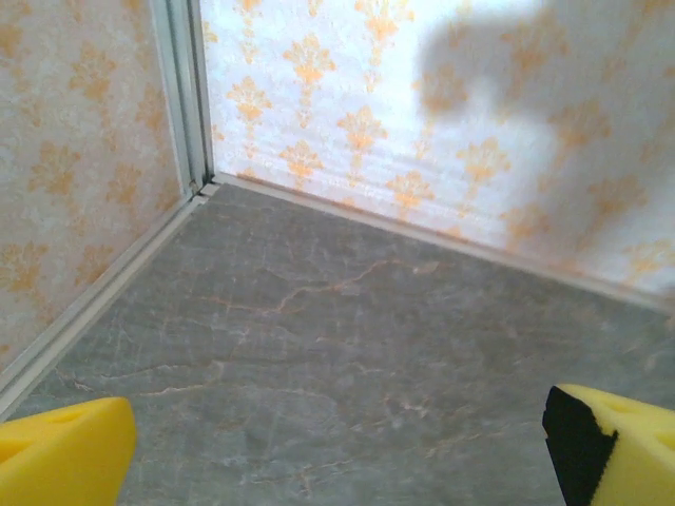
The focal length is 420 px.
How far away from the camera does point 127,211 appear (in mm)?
478

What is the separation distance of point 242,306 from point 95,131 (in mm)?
222

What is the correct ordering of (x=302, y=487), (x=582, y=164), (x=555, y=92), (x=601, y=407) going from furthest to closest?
(x=582, y=164), (x=555, y=92), (x=302, y=487), (x=601, y=407)

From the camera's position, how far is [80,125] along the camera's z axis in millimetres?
382

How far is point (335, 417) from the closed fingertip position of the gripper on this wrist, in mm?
257

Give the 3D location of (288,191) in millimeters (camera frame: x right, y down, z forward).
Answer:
(-59, -84, 560)

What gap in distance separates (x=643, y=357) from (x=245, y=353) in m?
0.392

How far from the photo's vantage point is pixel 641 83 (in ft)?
1.213

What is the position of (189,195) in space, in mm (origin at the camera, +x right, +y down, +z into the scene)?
(-198, -81, 574)

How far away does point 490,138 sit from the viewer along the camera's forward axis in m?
0.442

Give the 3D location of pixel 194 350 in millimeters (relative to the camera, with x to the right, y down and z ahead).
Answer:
(-120, 84, 360)

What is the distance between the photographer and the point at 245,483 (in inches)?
11.43

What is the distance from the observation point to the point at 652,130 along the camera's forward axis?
0.391 metres

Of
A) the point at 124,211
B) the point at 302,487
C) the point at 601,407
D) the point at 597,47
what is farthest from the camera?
the point at 124,211

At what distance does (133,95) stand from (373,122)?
26.1 centimetres

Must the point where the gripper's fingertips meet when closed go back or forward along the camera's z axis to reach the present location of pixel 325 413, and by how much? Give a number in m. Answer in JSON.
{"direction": "forward", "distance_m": 0.240}

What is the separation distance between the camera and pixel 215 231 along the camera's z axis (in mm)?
471

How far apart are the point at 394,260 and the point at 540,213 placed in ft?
0.587

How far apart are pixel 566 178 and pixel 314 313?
1.005 ft

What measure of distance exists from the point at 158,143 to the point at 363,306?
31.6cm

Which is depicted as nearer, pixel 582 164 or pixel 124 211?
pixel 582 164

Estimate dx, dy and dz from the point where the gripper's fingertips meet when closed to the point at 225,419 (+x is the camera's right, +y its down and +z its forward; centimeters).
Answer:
(-8.4, 9.3, 22.7)

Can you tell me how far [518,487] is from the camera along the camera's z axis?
1.017 ft

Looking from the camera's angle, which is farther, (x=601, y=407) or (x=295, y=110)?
(x=295, y=110)

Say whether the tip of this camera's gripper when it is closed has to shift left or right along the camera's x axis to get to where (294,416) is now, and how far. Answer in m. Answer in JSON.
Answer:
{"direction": "left", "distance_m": 0.031}

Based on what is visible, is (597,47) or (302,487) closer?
(302,487)

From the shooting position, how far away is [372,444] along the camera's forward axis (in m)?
0.321
